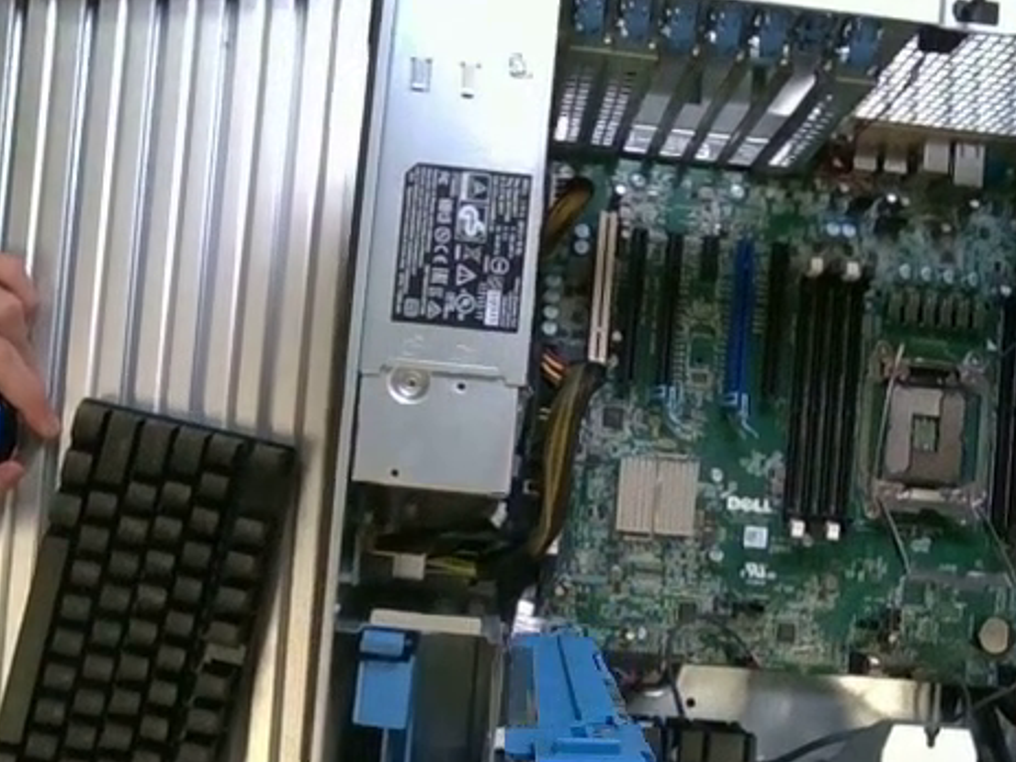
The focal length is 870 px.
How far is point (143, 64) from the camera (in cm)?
50.6
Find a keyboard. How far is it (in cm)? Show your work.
Location: (108, 699)
Edge pixels: (5, 697), (230, 757)
Size in pixels = √((230 − 5)² + (757 − 697)²) = 233 px
Actual size ≈ 12.3 cm
Depth = focal length × actual size / size in pixels = 870 × 12.3 / 233 = 45.9 cm
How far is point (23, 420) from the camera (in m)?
0.488
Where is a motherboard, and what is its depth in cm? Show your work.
Location: (808, 389)
Edge pixels: (799, 669), (809, 180)
Size in pixels = √((809 − 799)² + (669 − 180)²) = 489 px
Actual size ≈ 28.5 cm
Depth = focal length × actual size / size in pixels = 870 × 28.5 / 489 = 50.7 cm
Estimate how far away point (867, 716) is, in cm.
50.5
